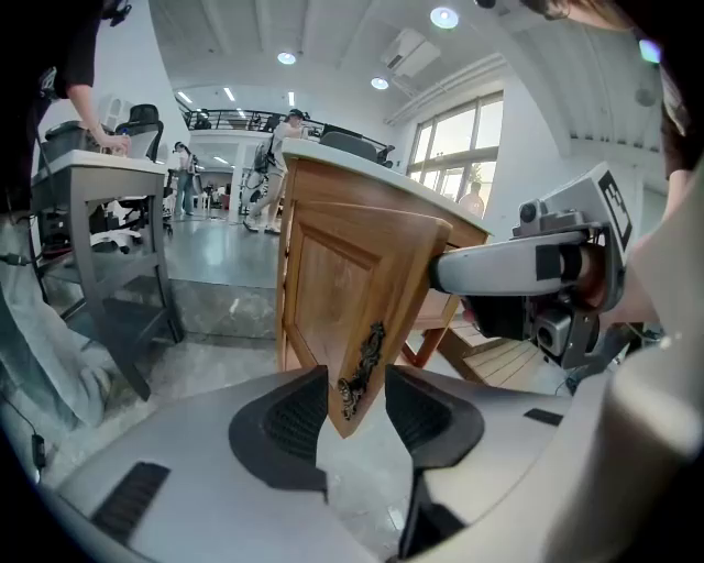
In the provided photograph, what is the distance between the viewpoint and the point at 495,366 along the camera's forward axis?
81.4 cm

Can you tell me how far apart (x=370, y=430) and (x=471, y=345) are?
0.733m

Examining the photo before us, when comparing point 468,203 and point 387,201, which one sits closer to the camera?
point 387,201

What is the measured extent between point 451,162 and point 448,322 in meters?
4.803

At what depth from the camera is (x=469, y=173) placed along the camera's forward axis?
2934 millimetres

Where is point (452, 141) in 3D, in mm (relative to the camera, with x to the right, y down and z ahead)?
(2637, -3836, 3221)

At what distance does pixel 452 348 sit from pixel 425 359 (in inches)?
17.27

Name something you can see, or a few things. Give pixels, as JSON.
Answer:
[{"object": "ornate metal handle", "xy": [361, 368]}]

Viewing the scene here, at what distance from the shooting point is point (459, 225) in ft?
1.319

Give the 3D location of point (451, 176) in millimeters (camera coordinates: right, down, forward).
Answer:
(2455, -2725, 3391)

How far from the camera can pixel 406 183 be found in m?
0.294

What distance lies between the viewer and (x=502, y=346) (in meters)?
1.036

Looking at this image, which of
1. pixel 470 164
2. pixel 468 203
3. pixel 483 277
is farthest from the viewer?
pixel 470 164

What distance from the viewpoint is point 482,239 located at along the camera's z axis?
45.2 cm

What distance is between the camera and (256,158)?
1515 mm

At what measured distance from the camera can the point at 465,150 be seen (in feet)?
9.463

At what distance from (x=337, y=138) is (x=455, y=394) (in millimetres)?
1107

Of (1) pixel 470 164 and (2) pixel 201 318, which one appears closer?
(2) pixel 201 318
